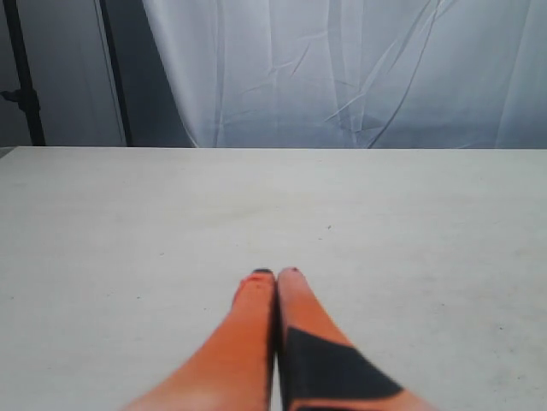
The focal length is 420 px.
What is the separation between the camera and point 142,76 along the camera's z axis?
992 millimetres

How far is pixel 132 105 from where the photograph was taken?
1.028 m

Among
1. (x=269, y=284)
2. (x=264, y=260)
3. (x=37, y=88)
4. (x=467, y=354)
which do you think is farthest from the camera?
(x=37, y=88)

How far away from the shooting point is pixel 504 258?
0.444 metres

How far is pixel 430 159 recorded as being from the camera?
2.163 ft

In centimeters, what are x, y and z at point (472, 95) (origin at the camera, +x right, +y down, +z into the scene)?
(34.8, -15.8, 73.9)

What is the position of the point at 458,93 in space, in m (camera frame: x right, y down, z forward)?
(0.325, -0.161, 0.738)

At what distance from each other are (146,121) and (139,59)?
14.8 cm

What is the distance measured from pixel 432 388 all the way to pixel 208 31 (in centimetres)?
59.1

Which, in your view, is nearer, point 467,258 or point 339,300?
point 339,300

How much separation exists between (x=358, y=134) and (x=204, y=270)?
461 mm

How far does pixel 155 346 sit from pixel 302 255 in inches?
6.79

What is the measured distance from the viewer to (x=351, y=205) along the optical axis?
53.6cm

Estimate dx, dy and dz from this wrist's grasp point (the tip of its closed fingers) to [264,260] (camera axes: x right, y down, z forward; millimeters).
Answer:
(-9, 45, 316)

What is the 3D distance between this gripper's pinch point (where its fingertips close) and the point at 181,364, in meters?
0.241

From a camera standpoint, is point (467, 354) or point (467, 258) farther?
point (467, 258)

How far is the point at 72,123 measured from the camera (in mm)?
1043

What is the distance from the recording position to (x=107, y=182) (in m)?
0.582

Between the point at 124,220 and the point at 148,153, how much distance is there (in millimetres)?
193

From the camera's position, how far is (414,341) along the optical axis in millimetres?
347

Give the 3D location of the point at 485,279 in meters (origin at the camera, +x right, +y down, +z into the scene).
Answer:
(0.209, 0.091, 0.415)

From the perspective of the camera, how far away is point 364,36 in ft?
2.282

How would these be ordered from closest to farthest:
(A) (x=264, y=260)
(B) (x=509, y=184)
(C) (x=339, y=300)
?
(C) (x=339, y=300) < (A) (x=264, y=260) < (B) (x=509, y=184)

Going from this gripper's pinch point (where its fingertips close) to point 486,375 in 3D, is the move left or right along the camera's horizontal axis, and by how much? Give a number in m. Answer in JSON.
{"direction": "right", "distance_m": 0.160}

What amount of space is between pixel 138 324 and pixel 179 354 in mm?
52

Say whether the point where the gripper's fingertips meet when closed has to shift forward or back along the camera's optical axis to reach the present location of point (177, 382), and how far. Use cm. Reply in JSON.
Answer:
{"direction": "back", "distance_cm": 5.3}

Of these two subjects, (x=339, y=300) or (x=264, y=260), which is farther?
(x=264, y=260)
